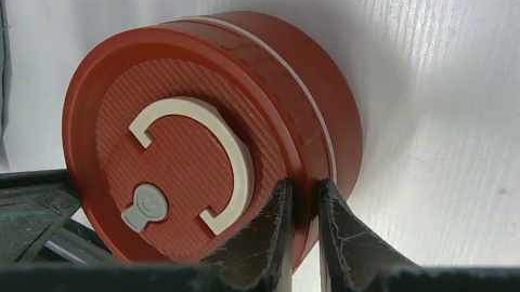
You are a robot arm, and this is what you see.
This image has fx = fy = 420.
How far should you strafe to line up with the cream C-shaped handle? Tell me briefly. Close to 4.3cm left.
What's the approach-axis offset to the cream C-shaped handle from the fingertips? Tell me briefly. Looks like 2.2cm.
